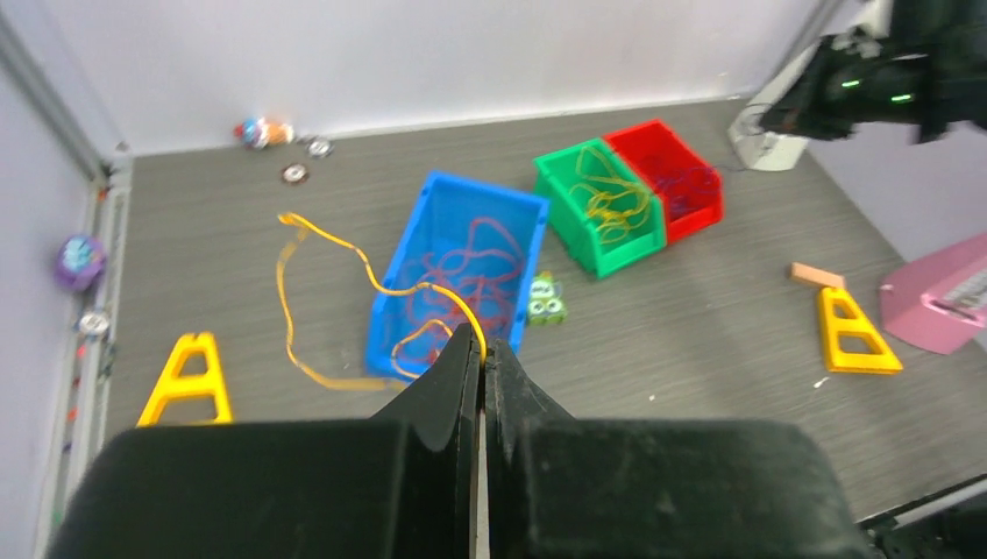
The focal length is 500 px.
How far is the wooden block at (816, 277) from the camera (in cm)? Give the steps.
Real size ~ 7.8 cm
Edge pixels: (791, 270), (845, 286)
Size in pixels = sqrt((845 - 791)**2 + (286 - 270)**2) = 56 px
Distance = focal length * real size / size in pixels = 500 * 7.8 / 56 = 69.6 cm
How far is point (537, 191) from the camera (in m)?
0.72
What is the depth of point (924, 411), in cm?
63.7
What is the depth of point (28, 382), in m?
0.52
